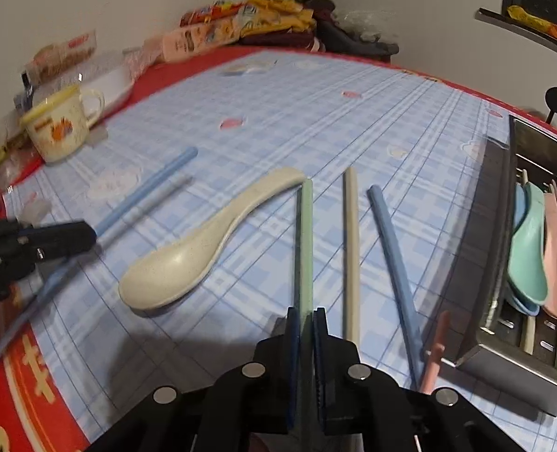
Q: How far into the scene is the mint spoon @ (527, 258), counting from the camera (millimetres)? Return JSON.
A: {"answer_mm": 120}
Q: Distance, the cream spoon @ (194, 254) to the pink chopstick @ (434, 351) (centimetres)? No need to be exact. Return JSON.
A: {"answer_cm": 14}
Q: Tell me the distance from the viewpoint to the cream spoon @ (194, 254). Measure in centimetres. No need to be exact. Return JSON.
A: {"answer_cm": 16}
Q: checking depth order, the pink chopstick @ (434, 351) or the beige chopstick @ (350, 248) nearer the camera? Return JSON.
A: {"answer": "pink chopstick"}
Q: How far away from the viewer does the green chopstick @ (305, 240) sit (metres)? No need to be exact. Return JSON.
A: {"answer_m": 0.17}
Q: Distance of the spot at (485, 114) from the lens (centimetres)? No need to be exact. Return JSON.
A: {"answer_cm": 31}
